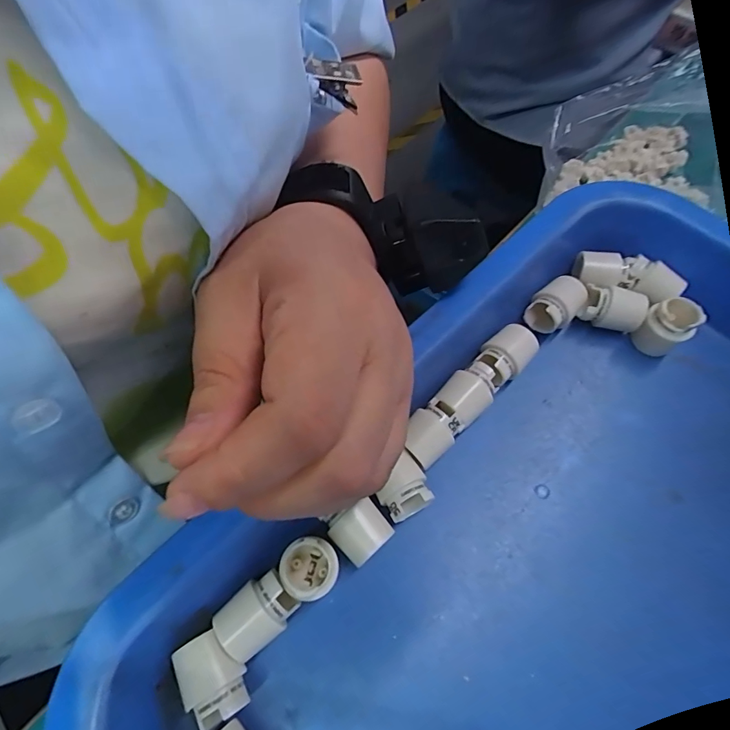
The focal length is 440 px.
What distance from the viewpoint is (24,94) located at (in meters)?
0.10

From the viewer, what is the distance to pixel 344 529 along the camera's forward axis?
0.17 meters

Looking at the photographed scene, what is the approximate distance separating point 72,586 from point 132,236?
0.464 ft

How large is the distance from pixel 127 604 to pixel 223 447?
83 millimetres

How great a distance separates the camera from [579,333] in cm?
23.6

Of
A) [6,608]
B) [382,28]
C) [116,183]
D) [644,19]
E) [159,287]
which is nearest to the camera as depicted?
[116,183]

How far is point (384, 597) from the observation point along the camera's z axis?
174 mm

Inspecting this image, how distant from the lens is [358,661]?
0.17 meters

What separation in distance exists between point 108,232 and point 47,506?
0.360 ft

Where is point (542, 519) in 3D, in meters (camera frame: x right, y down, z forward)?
(0.075, 0.066, 0.187)

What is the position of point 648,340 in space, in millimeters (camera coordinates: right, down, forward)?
(144, -12, 223)

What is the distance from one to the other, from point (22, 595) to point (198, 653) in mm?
68

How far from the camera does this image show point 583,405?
0.696 ft

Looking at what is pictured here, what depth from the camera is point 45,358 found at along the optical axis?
0.363 ft

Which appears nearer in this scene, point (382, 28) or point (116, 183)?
point (116, 183)

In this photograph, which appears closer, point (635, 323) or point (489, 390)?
point (489, 390)

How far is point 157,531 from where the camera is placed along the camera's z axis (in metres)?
0.19

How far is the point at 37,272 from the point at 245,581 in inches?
4.88

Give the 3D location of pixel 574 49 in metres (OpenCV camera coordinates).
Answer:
(0.241, -0.362, 0.504)

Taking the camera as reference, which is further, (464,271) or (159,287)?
(464,271)

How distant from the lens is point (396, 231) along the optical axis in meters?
0.19

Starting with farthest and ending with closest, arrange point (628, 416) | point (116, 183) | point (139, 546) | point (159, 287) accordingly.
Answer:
point (628, 416)
point (139, 546)
point (159, 287)
point (116, 183)

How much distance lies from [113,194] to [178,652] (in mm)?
151
